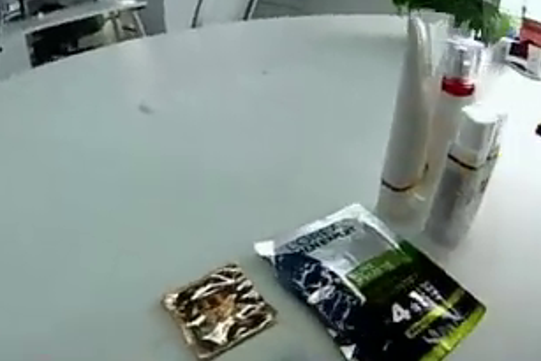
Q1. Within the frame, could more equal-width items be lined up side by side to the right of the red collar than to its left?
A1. No

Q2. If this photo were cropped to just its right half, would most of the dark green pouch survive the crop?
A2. Yes

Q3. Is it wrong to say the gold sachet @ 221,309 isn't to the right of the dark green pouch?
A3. No

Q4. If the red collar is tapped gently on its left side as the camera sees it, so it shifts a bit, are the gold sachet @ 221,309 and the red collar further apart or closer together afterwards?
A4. Further apart

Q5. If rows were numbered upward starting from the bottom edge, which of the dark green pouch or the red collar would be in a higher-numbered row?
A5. The red collar

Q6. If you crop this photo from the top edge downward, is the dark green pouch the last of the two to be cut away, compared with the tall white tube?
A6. Yes

